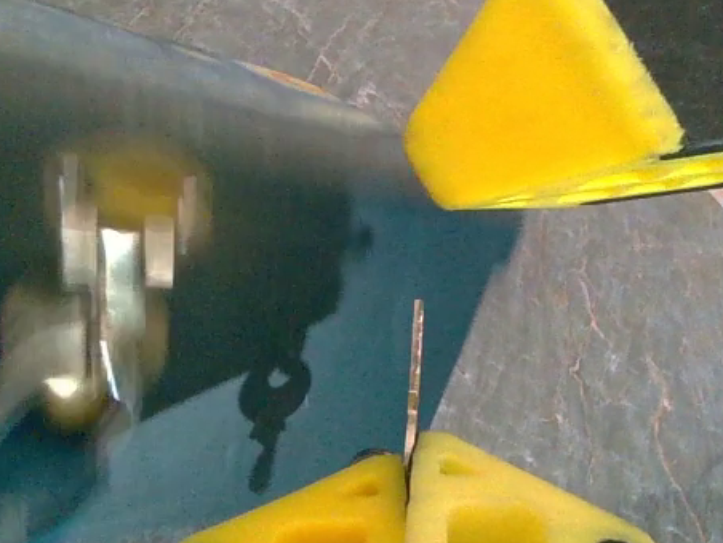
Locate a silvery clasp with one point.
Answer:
[112, 239]

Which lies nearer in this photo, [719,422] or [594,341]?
[594,341]

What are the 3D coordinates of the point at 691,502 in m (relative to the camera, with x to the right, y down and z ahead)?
(0.180, 0.126, 0.337)

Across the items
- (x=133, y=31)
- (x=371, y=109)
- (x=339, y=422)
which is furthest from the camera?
(x=371, y=109)

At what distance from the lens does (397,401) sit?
0.262 m

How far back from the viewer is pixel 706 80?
0.073 meters

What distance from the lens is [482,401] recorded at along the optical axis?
28.6 centimetres

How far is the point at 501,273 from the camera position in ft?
1.125

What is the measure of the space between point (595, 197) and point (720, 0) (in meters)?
0.038

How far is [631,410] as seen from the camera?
346 mm

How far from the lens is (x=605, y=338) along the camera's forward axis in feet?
1.207

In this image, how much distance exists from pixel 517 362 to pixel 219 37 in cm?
21.8

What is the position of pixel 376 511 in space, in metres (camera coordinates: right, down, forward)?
(0.002, 0.027, 0.073)

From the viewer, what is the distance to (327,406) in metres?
0.243

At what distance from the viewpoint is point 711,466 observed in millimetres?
364

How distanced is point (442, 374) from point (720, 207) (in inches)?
18.63

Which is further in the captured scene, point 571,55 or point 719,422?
point 719,422
